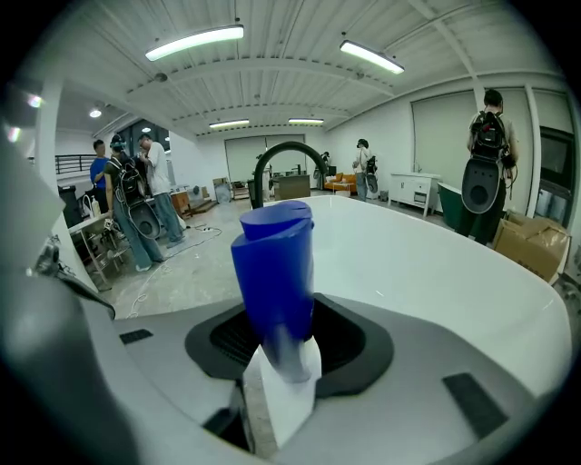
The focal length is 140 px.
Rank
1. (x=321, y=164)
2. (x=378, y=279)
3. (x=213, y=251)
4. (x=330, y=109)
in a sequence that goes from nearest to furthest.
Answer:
(x=321, y=164)
(x=378, y=279)
(x=213, y=251)
(x=330, y=109)

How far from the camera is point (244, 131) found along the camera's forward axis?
4.614m

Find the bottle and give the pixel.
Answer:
[273, 273]

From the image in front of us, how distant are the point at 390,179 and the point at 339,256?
113.65 inches

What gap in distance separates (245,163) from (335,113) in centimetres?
383.2

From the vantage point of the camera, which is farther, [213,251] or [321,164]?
[213,251]

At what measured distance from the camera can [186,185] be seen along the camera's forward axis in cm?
452.4

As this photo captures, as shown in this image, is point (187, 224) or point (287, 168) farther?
point (287, 168)

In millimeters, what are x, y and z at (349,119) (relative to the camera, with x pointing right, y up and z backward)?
(2064, 3898, -3824)

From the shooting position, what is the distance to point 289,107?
3330 millimetres

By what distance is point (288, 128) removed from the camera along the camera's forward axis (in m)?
4.903

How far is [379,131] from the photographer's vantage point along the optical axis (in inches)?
116.91

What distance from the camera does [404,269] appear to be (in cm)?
52.0

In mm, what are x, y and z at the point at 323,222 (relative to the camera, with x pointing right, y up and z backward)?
(266, 58, -1107)

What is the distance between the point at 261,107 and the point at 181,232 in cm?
391.3

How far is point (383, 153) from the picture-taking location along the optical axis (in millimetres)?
3081

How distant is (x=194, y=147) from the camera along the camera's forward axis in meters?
4.349

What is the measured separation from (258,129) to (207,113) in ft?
7.640
